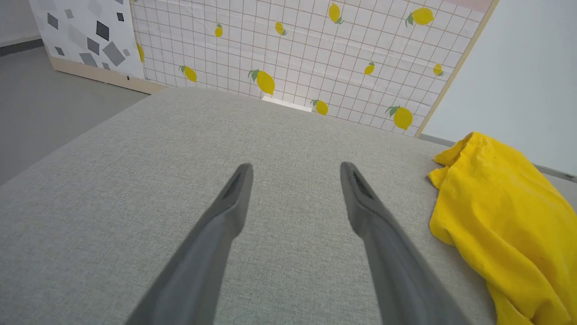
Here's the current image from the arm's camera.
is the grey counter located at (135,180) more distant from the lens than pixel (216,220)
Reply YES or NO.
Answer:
YES
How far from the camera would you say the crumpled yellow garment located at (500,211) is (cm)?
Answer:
21.7cm
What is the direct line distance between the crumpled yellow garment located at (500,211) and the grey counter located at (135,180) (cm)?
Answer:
38.2cm
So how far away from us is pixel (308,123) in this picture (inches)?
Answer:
15.2in
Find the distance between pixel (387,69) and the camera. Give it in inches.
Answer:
31.8in
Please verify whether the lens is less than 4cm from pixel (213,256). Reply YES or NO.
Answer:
NO
